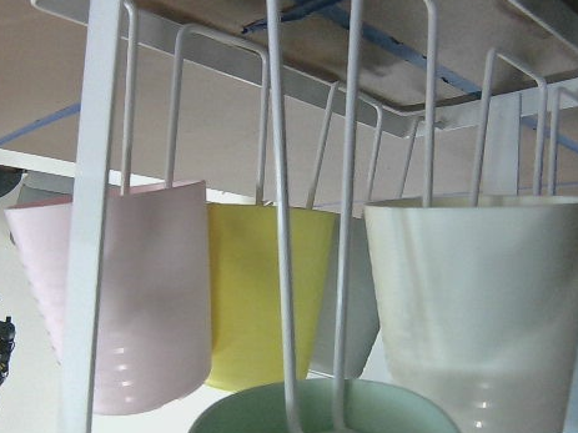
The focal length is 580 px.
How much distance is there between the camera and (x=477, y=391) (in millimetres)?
178

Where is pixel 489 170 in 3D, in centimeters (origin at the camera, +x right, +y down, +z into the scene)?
(11.1, -2.5, 32.2)

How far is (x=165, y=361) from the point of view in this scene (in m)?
0.21

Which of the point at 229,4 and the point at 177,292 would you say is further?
the point at 229,4

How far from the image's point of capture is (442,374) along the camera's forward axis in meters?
0.18

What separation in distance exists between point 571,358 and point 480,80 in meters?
0.17

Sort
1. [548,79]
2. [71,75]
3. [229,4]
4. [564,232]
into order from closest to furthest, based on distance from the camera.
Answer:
[564,232]
[229,4]
[548,79]
[71,75]

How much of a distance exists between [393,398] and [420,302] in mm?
40

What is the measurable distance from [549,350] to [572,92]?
0.16 m

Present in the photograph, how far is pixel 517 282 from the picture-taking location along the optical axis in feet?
0.57

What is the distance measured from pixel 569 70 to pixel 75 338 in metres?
0.25

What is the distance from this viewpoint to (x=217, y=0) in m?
0.23

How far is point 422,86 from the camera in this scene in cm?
31.7

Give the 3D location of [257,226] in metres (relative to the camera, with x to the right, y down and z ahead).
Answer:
(-0.013, 0.004, 0.247)

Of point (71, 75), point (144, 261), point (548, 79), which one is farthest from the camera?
point (71, 75)

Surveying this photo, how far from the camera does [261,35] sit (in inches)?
10.39

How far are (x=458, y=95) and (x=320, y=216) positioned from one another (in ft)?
0.40

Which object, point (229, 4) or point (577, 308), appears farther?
point (229, 4)

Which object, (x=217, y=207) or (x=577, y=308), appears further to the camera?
(x=217, y=207)

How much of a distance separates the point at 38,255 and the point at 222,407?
9.5 cm

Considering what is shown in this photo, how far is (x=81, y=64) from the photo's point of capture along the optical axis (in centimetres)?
31.2

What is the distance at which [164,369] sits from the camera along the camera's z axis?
21.2cm

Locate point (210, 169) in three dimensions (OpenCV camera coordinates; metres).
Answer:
(-0.077, -0.046, 0.571)
